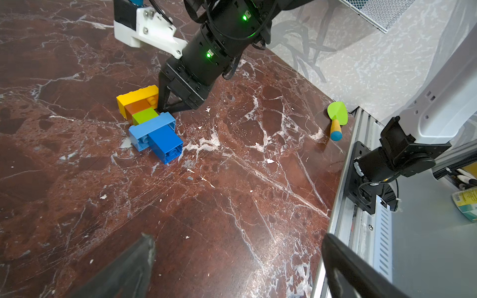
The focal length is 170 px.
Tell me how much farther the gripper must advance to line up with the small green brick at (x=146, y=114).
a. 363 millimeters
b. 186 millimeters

b.

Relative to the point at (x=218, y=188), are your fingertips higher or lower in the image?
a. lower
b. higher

a.

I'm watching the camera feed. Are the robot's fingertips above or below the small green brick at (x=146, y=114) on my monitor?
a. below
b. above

a.

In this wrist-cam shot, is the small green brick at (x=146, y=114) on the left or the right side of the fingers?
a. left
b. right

a.

